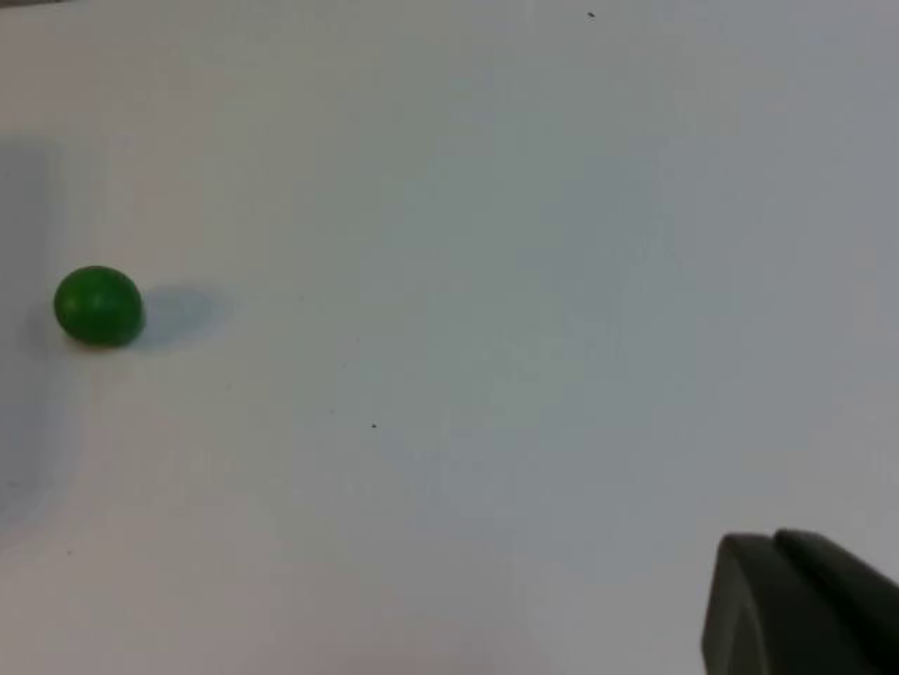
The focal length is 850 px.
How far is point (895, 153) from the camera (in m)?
0.532
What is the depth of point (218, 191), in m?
0.549
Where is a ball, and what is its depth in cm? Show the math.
Pixel: (99, 304)
Edge pixels: (99, 266), (99, 346)
Size in pixels = 346 - 266 = 80 px
Real size ≈ 4.3 cm
Depth = focal length × real size / size in pixels = 850 × 4.3 / 80 = 45.7 cm
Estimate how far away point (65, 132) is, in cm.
59.0
